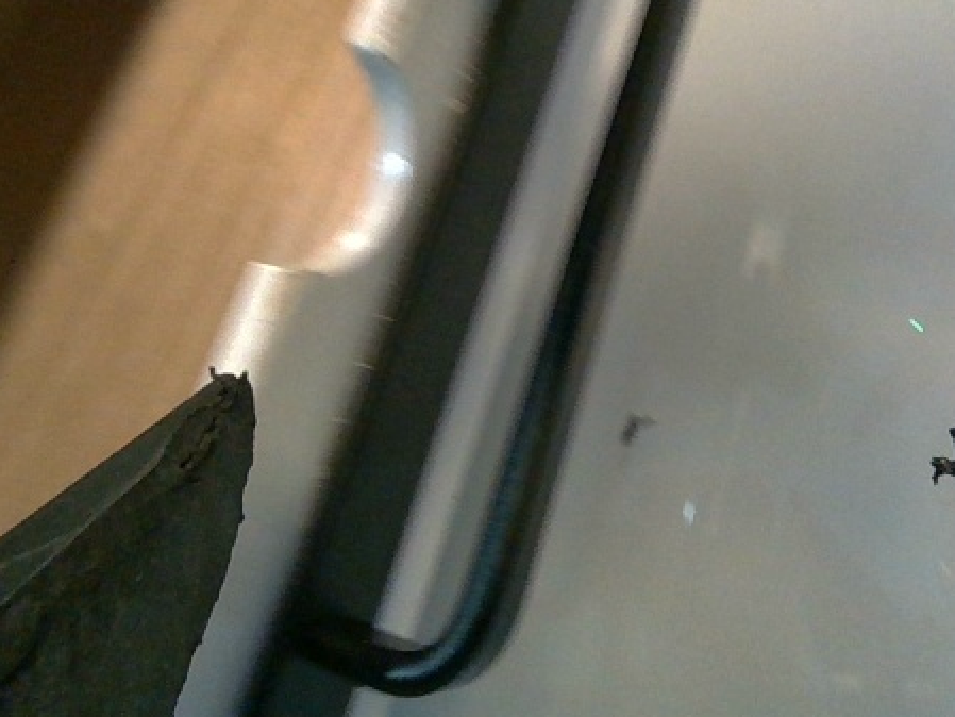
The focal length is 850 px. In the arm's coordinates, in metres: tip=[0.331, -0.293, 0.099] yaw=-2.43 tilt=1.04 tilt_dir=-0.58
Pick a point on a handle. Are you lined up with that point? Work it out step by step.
Handle: at (579, 328)
Spot straight below the gripper: (806, 564)
Error right in the image ~ -0.012 m
Error up in the image ~ 0.022 m
Image right, in the arm's axes = (cos(yaw), sin(yaw)) = (cos(-2.43), sin(-2.43)) = (-0.757, -0.653)
Image up, in the arm's axes = (-sin(yaw), cos(yaw)) = (0.653, -0.757)
Move = error right * image right + error up * image up = -0.012 * (-0.757, -0.653) + 0.022 * (0.653, -0.757) = (0.023, -0.009) m
Goal = tip + move = (0.331, -0.293) + (0.023, -0.009) = (0.354, -0.302) m
Length of the move = sqrt(0.023**2 + (-0.009)**2) = 0.025 m
Lined up (within 0.02 m)? 0.025 >= 0.02, so no
